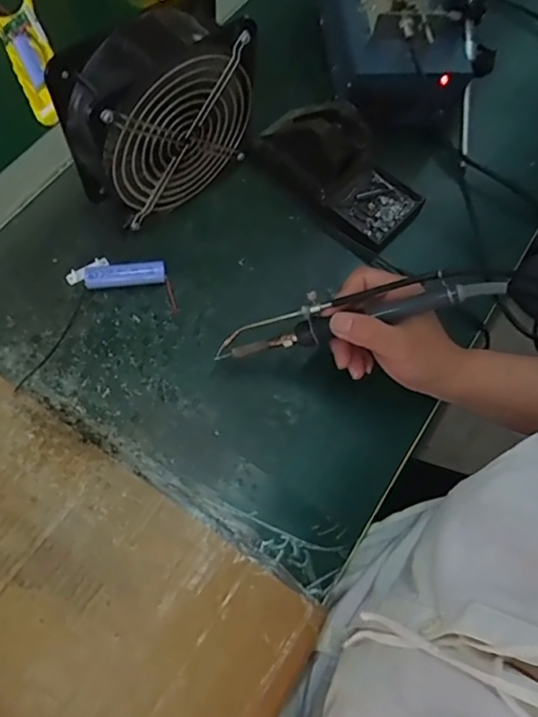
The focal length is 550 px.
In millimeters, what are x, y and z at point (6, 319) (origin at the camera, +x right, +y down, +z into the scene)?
(-213, -32, 444)

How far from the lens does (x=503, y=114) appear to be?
69.2cm

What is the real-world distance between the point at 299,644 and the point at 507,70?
1.850ft

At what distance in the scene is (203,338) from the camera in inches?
17.90

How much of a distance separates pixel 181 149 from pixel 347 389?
23.2cm

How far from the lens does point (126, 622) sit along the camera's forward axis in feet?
1.197

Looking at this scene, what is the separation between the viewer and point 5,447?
403 millimetres

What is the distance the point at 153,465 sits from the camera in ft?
1.354

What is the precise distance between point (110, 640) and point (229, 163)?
15.31 inches

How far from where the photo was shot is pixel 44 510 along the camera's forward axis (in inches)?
15.26

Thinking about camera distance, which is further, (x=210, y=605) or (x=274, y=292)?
(x=274, y=292)

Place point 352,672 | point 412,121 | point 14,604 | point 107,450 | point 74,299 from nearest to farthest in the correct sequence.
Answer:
point 352,672
point 14,604
point 107,450
point 74,299
point 412,121

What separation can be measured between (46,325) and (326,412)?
238mm

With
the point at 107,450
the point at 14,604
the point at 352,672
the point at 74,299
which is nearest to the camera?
the point at 352,672

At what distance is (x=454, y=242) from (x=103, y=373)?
1.107 feet

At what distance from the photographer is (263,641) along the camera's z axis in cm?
36.8

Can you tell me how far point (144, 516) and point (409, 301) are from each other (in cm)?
24.4

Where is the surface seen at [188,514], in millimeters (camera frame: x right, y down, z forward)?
(-58, 114, 398)

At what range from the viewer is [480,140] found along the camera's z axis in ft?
2.563

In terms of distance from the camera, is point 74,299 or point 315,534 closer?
point 315,534

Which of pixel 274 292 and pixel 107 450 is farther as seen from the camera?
pixel 274 292

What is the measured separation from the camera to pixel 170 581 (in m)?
0.377

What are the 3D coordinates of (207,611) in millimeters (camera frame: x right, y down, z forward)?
(-42, 172, 371)
